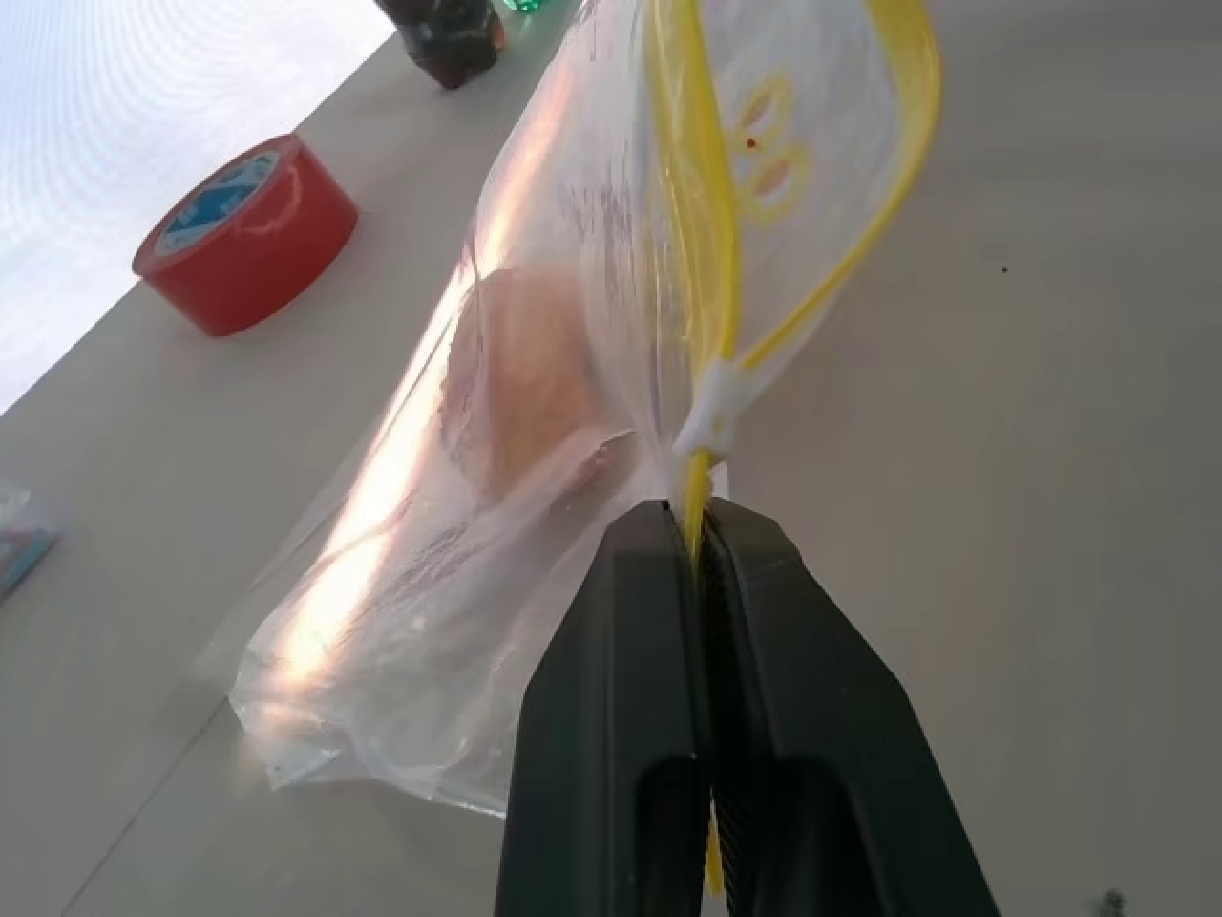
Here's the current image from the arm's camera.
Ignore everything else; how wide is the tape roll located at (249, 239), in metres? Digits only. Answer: 0.113
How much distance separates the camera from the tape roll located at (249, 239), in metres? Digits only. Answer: 0.396
